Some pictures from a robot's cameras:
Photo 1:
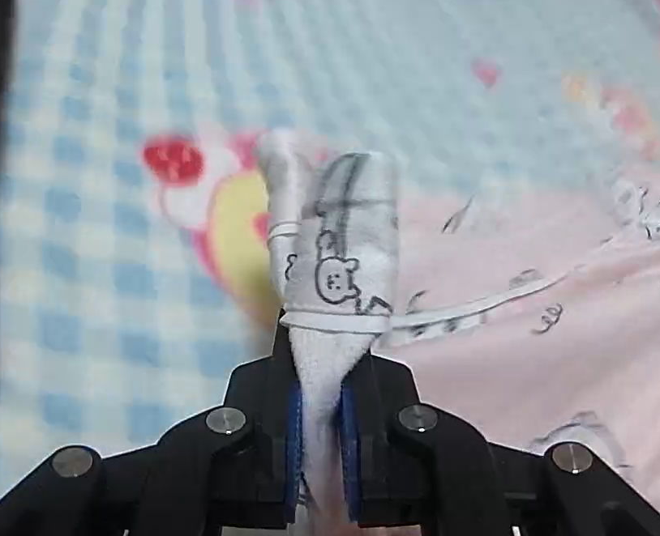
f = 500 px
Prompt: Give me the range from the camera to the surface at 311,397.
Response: Roughly 0.104 metres

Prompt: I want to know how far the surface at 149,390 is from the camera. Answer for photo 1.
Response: Roughly 0.130 metres

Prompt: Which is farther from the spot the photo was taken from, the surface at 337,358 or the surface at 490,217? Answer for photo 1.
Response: The surface at 490,217

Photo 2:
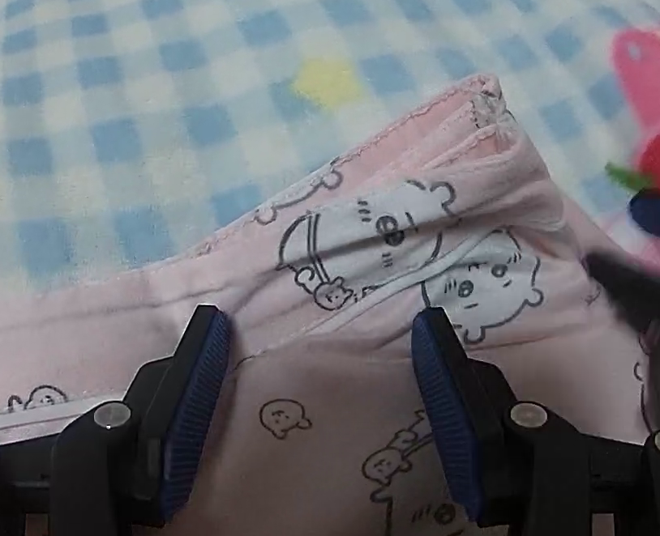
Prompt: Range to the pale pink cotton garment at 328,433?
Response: Roughly 0.103 metres

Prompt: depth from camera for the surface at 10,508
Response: Roughly 0.063 metres

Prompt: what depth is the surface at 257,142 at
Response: Roughly 0.139 metres

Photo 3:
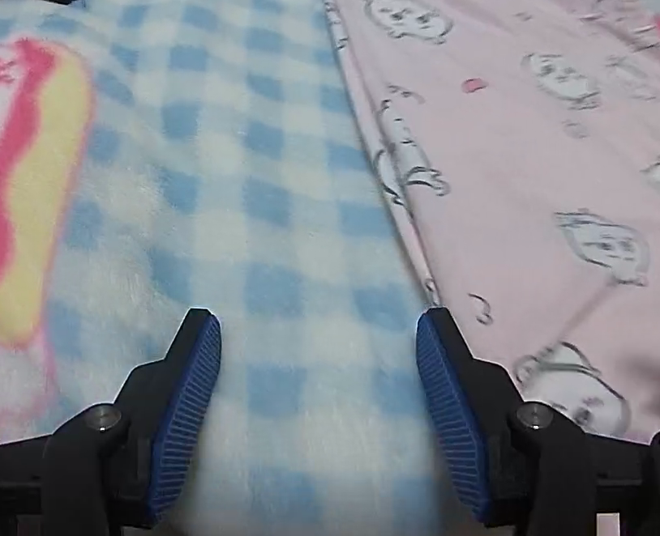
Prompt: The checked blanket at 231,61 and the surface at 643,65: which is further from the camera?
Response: The surface at 643,65

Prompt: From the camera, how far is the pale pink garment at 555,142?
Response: Roughly 0.192 metres

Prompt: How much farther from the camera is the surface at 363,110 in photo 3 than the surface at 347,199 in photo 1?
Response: 0.048 metres

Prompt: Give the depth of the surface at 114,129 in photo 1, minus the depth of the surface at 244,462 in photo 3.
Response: 0.064 metres

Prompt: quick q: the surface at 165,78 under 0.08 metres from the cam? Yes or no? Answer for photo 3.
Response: No

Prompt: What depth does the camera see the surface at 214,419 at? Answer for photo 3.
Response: Roughly 0.107 metres

